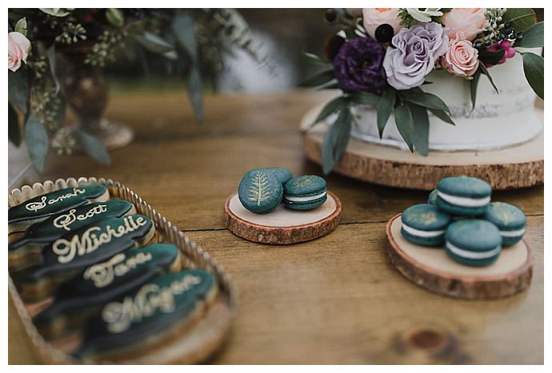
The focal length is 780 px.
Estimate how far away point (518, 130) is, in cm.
89.3
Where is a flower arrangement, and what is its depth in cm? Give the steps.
Pixel: (104, 46)
Endpoints: (8, 87), (246, 22)
Apparent size = sqrt((246 - 8)**2 + (87 - 22)**2) = 247 px
True size ~ 29.4 cm
Depth = focal length * true size / apparent size = 780 * 29.4 / 247 = 92.8 cm
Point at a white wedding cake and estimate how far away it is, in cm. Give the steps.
Pixel: (470, 122)
Endpoints: (351, 132), (534, 101)
Apparent size = sqrt((534 - 351)**2 + (132 - 101)**2) = 186 px
True size ~ 20.6 cm
Depth = focal length * true size / apparent size = 780 * 20.6 / 186 = 86.4 cm
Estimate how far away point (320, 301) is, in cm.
70.4
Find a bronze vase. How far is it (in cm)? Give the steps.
Pixel: (87, 100)
Endpoints: (69, 46), (108, 148)
Apparent size = sqrt((108 - 69)**2 + (148 - 46)**2) = 109 px
True size ~ 14.3 cm
Depth = focal length * true size / apparent size = 780 * 14.3 / 109 = 102.3 cm
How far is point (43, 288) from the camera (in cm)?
69.3
